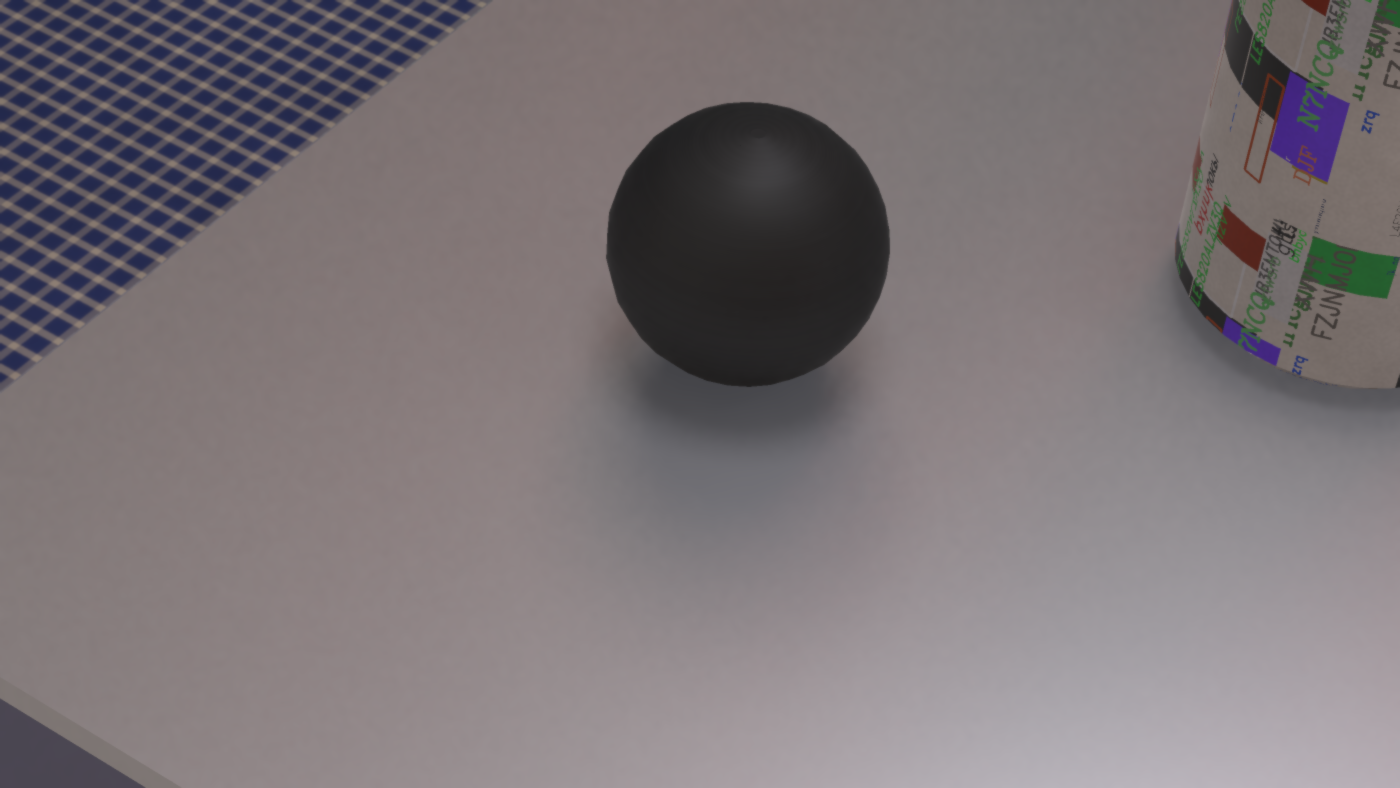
Tell me if the ball is wider than 2 cm. Return a boolean. -> True
How far away does the ball sit from the point where this was shot? -> Its depth is about 44.6 cm.
